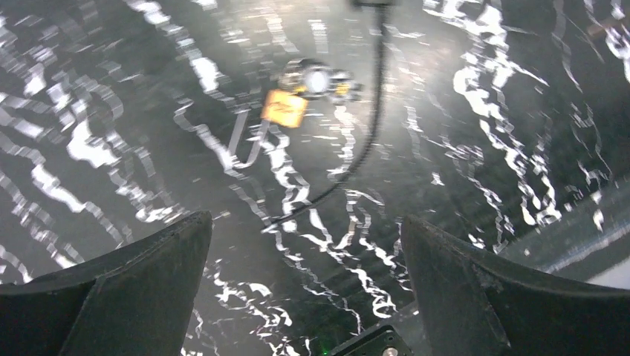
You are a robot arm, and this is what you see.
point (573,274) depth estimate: 40.2 centimetres
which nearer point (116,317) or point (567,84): point (116,317)
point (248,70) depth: 27.1 centimetres
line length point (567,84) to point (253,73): 30.0 centimetres
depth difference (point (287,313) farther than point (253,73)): 10.4 centimetres
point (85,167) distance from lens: 28.6 centimetres
